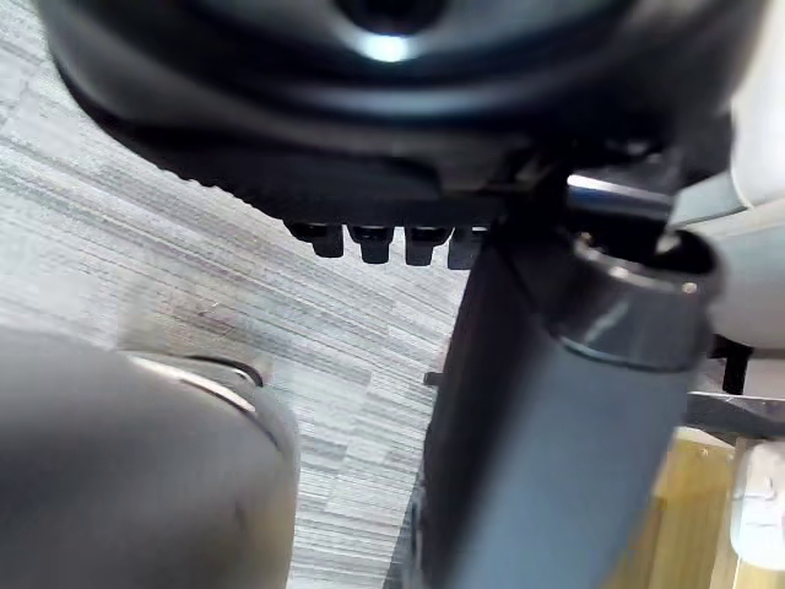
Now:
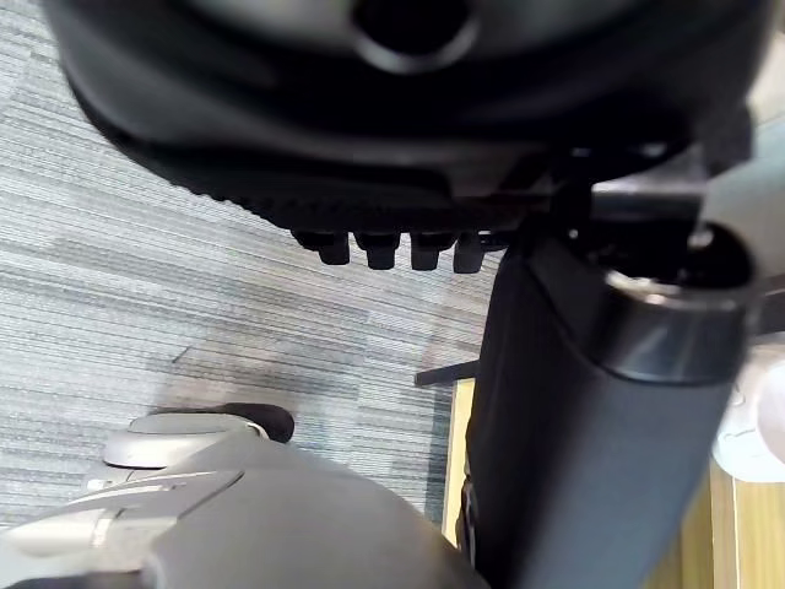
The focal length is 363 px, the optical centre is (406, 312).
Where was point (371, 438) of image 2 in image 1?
[372, 426]
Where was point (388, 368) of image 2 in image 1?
[402, 362]
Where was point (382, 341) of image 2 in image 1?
[401, 334]
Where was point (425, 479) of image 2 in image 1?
[414, 474]
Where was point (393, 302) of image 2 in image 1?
[419, 297]
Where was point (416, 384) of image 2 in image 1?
[425, 382]
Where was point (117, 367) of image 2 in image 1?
[143, 308]
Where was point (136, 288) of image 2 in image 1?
[175, 233]
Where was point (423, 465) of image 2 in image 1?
[415, 461]
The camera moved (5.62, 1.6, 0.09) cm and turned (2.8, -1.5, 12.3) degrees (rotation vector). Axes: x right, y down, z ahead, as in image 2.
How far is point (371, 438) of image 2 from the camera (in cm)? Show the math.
In image 1: (372, 426)
Lens distortion: small
With the camera's turn undone = (372, 426) rotated by (-2.8, 1.5, -12.3) degrees = (408, 449)
Shift in x = 408 - 371 = 37 px
Pixels from centre = 408 - 406 = 2 px
Depth = (focal length * move right - pixels from centre * move ahead) / shift = (363 * 5.62 - 2 * 0.09) / 37 = (2040.06 - 0.18) / 37 = 2039.88 / 37 = 55.1 cm
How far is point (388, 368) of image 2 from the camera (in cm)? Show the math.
In image 1: (402, 362)
Lens distortion: small
With the camera's turn undone = (402, 362) rotated by (-2.8, 1.5, -12.3) degrees = (424, 379)
Shift in x = 424 - 388 = 36 px
Pixels from centre = 424 - 406 = 18 px
Depth = (focal length * move right - pixels from centre * move ahead) / shift = (363 * 5.62 - 18 * 0.09) / 36 = (2040.06 - 1.62) / 36 = 2038.44 / 36 = 56.6 cm
